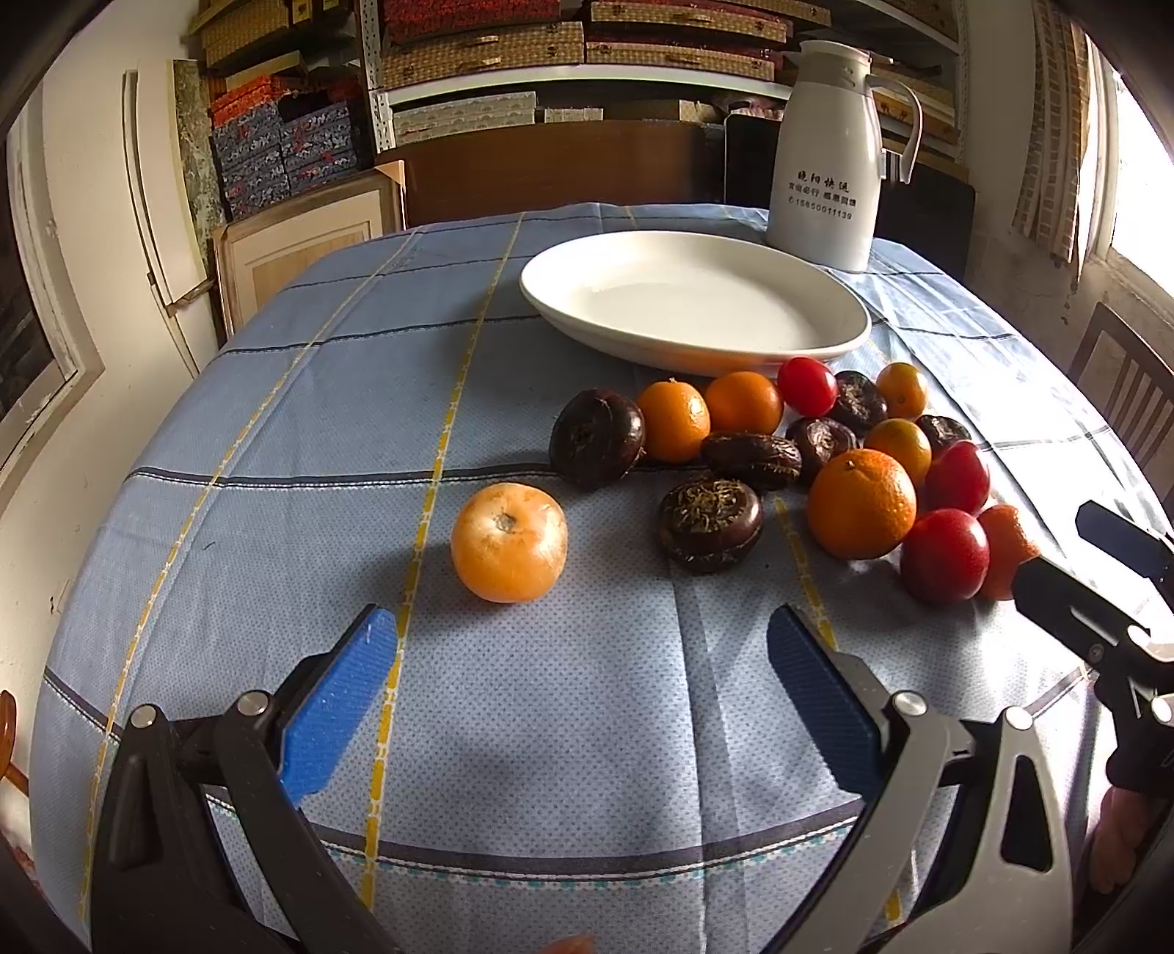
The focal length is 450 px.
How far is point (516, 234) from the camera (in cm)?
51.4
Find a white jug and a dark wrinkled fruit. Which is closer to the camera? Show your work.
White jug: pixel (829, 160), depth ≈ 34.9 cm
Dark wrinkled fruit: pixel (706, 521), depth ≈ 15.8 cm
Comparison: 15.8 < 34.9
Closer: dark wrinkled fruit
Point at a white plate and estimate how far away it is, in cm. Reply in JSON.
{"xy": [687, 303], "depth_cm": 32.8}
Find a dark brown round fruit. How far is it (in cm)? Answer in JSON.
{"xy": [768, 461], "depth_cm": 16.9}
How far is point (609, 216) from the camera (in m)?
0.565
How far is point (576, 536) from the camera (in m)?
0.184
